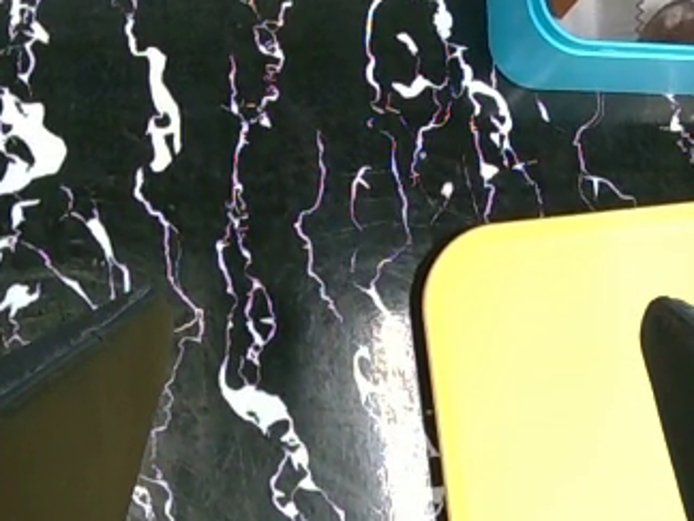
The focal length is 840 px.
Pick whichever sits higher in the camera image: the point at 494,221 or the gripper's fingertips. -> the point at 494,221
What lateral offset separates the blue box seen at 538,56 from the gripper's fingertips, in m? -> 0.051 m right
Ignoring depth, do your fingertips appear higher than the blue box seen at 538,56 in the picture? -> no
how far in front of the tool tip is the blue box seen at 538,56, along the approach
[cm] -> 19.2 cm
